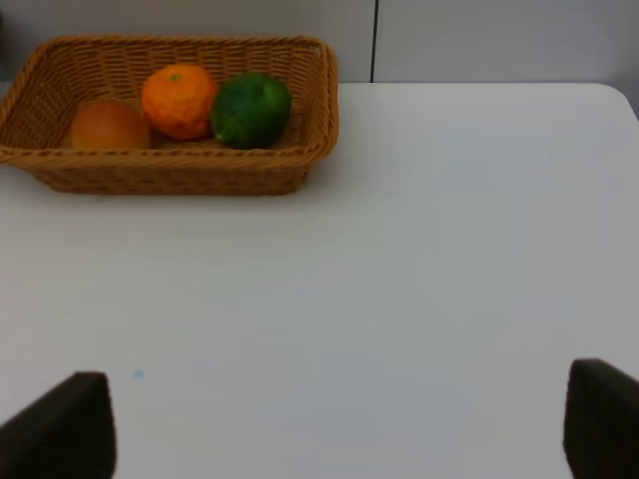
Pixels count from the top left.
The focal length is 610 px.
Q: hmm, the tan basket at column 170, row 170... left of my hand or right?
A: left
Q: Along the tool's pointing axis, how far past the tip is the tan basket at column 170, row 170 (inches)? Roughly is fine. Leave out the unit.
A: 15
